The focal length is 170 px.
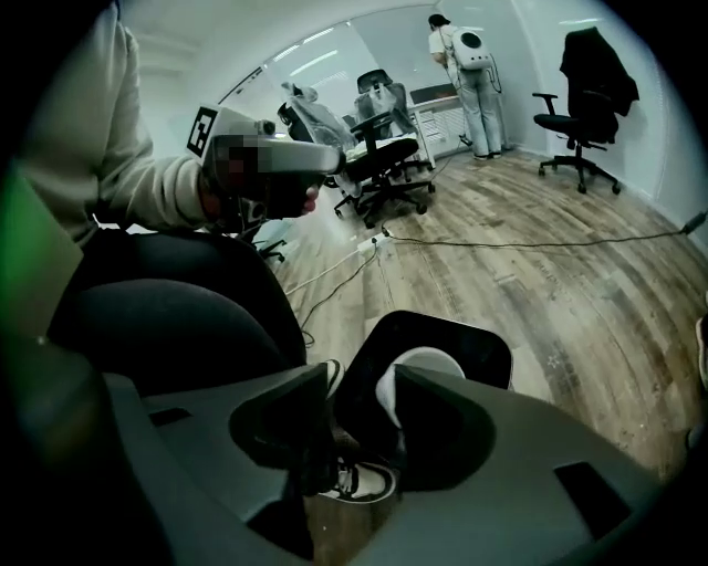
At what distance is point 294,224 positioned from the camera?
2.41m

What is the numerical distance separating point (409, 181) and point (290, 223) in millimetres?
1866

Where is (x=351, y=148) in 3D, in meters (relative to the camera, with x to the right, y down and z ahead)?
(-0.037, -1.001, 1.032)

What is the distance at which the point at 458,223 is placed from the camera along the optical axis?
0.81m

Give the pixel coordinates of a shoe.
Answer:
(362,482)

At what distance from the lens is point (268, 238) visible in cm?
207.6

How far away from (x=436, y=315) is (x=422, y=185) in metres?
1.14

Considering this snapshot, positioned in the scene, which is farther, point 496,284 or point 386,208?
point 386,208

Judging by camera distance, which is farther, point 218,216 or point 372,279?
point 372,279

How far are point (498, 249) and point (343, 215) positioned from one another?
1.48 metres

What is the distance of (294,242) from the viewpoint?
1830 millimetres

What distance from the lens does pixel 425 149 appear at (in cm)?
168.7

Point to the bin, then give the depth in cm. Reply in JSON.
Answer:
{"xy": [478, 338], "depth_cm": 22.2}

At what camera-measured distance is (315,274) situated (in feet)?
3.60

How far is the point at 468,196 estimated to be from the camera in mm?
958

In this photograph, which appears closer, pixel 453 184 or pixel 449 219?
pixel 449 219

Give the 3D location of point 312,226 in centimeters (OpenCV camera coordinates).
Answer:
(-53.6, -72.0, 195.5)

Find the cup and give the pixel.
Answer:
[435,360]

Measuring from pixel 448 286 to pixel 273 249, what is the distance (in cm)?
192.3

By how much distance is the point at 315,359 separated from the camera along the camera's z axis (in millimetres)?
633
